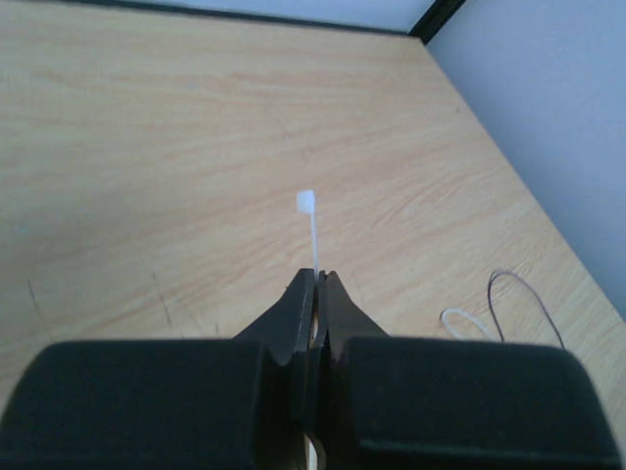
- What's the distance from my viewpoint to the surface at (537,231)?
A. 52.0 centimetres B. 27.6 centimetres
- A
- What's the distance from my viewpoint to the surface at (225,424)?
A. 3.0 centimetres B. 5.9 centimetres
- A
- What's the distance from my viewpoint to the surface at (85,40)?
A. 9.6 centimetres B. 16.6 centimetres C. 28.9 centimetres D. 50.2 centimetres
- C
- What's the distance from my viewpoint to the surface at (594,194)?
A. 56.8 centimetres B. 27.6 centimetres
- A
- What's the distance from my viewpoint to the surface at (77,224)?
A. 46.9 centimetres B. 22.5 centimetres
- B
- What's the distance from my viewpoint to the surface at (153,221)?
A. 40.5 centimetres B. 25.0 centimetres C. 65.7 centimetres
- B
